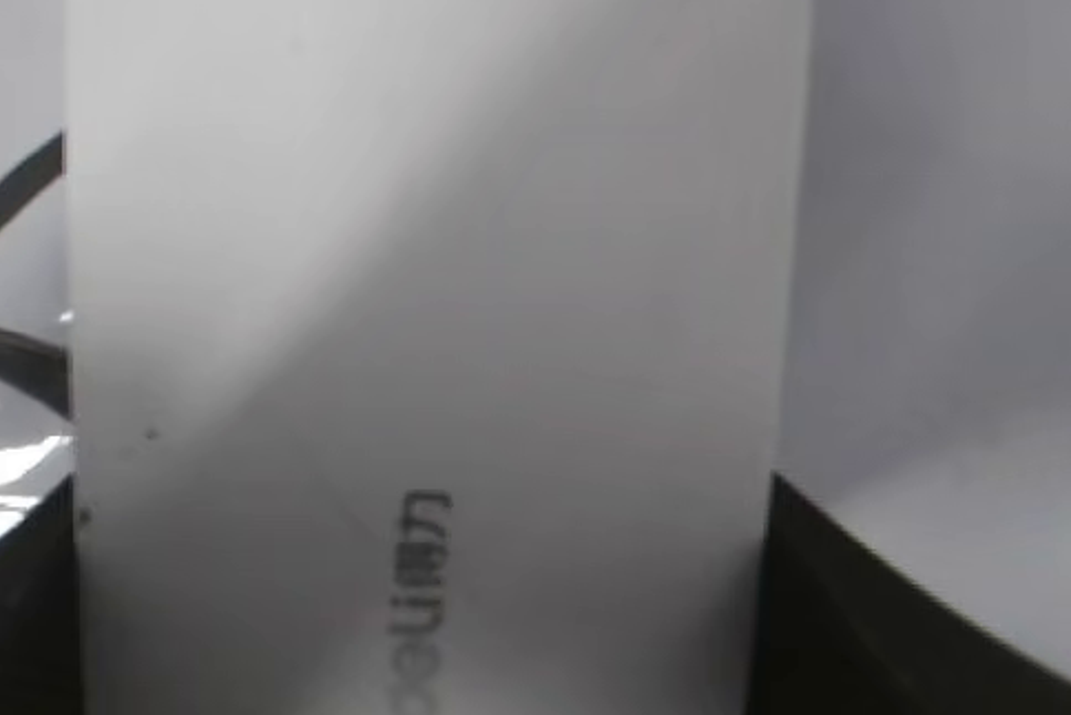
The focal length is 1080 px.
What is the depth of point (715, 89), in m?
0.085
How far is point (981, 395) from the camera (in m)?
0.140
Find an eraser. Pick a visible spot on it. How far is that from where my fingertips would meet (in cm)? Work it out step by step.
Where the fingertips would meet: pixel (410, 517), depth ≈ 12.1 cm
Eraser: pixel (428, 308), depth ≈ 8.8 cm
Forward = object depth - fingertip depth = 8.8 - 12.1 = -3.3 cm
Right of the fingertips ≈ 0.2 cm
Down from the fingertips ≈ -2.4 cm
Total distance = sqrt(forward^2 + right^2 + down^2) = sqrt((-3.3)^2 + 0.2^2 + (-2.4)^2) = 4.1 cm
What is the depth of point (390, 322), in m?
0.088
